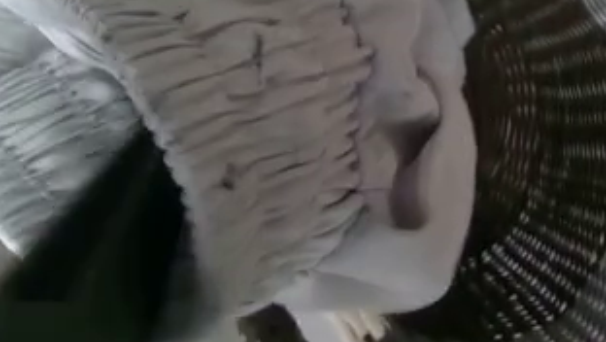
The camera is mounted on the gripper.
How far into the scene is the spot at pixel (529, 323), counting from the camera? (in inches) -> About 22 inches.
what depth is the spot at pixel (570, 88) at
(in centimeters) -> I'd say 59 centimeters.
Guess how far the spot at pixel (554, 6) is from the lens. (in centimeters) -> It's 54 centimeters away.
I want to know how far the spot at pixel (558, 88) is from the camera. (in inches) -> I'd estimate 24 inches.
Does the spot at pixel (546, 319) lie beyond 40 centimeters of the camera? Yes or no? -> Yes
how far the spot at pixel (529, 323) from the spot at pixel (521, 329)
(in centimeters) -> I'd say 1 centimeter.
